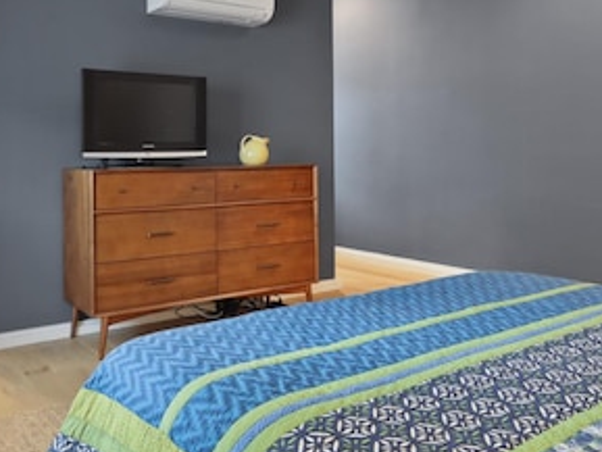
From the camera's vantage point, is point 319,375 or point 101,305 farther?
point 101,305

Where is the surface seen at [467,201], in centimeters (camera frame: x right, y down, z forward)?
(118, -21, 461)

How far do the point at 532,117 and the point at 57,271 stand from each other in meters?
3.20

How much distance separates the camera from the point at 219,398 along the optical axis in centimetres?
108

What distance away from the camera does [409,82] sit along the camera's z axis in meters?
4.88

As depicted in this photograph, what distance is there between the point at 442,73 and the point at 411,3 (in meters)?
0.66

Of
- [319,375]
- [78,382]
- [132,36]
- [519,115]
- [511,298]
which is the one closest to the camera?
[319,375]

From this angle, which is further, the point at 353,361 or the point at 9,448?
the point at 9,448

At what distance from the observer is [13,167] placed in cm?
302

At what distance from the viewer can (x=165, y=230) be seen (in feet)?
10.1

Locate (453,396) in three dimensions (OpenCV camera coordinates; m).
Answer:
(0.25, 0.29, 1.13)

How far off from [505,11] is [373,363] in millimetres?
3696

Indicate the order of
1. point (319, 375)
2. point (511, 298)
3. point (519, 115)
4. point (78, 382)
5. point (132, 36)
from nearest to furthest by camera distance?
point (319, 375)
point (511, 298)
point (78, 382)
point (132, 36)
point (519, 115)

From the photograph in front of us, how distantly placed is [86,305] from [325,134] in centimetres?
211

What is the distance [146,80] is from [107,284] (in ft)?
3.89

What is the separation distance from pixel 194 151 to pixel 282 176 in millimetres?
546

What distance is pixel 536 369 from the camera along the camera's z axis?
1.30 meters

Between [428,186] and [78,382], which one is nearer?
[78,382]

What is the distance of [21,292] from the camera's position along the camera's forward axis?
10.2 ft

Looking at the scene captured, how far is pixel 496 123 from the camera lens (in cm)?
438

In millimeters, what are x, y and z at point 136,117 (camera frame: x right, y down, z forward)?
(-947, -622, 3245)

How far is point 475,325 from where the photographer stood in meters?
1.56

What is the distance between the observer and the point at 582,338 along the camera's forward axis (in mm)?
1518
